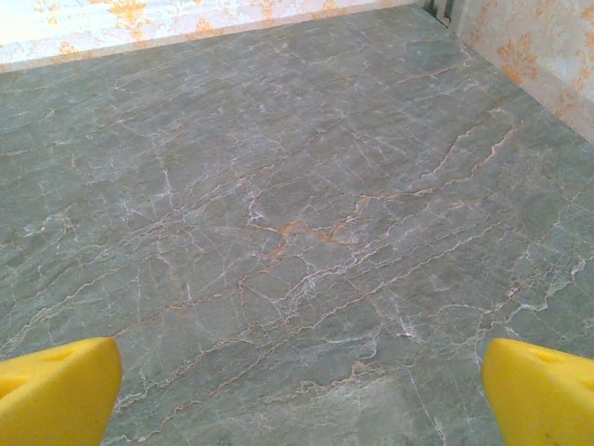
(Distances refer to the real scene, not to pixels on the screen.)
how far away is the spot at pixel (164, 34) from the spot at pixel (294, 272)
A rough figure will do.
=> 34 centimeters.
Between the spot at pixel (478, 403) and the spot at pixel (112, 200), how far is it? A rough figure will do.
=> 22 centimeters.
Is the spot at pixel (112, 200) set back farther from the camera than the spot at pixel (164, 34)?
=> No.
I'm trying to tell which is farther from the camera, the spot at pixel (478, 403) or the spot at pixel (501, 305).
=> The spot at pixel (501, 305).
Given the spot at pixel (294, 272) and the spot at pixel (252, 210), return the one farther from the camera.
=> The spot at pixel (252, 210).
